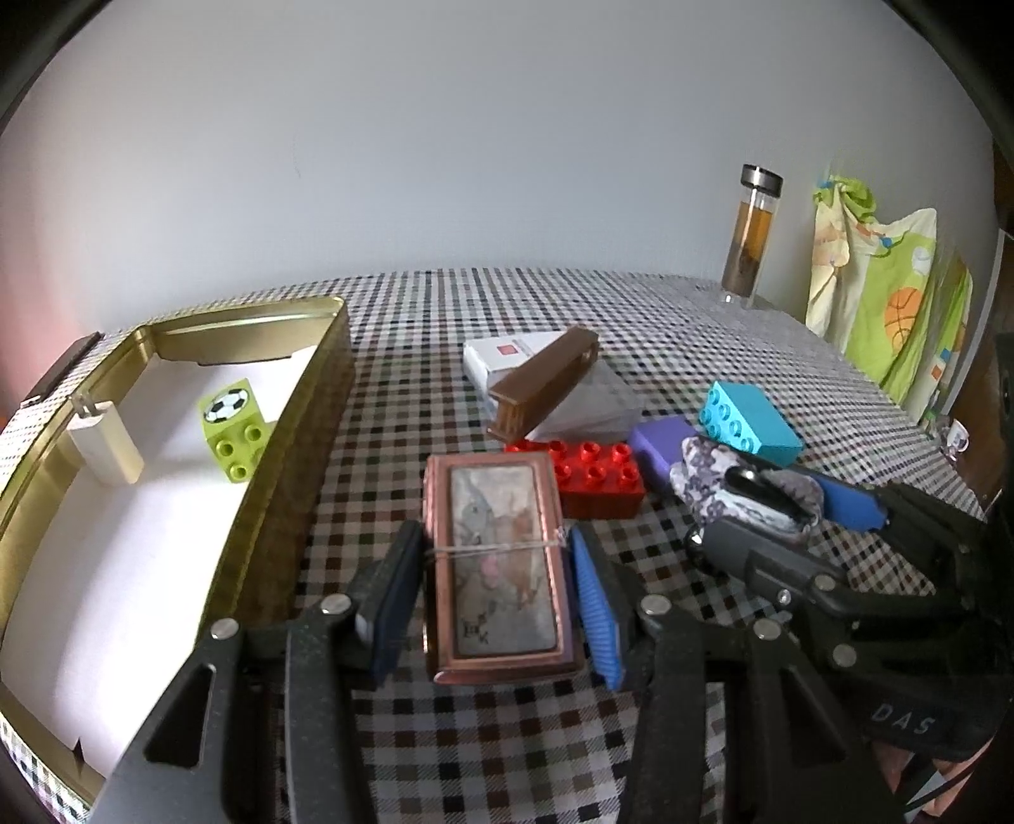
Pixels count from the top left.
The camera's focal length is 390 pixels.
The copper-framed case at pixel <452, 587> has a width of 0.039 m.
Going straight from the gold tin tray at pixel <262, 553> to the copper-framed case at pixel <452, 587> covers 0.064 m.
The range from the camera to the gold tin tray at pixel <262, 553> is 0.105 m.
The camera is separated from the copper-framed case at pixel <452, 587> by 0.100 m.
